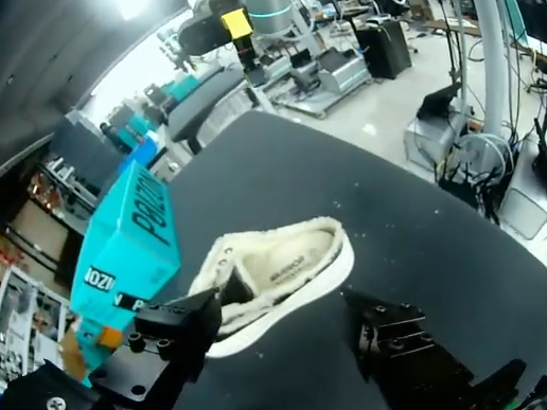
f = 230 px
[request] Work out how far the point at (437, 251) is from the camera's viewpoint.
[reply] 201 millimetres or so.
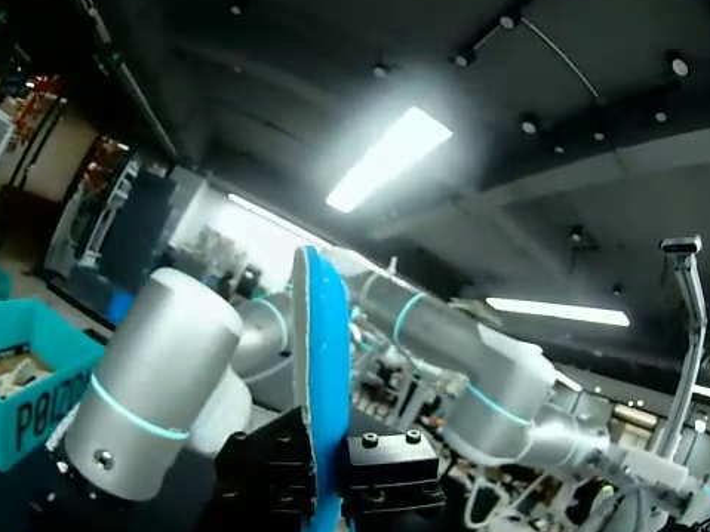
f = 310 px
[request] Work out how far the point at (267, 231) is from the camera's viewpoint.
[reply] 4601 millimetres or so.
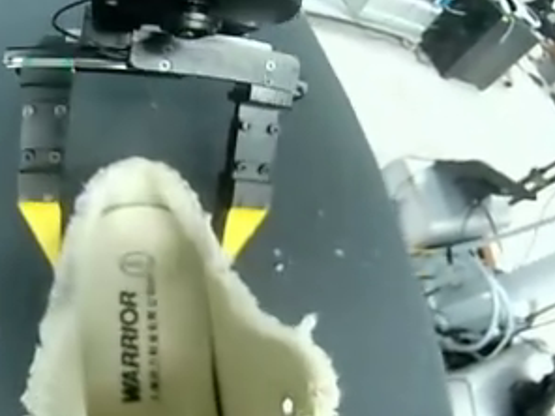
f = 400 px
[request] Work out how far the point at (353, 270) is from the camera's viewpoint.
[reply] 259 millimetres or so.
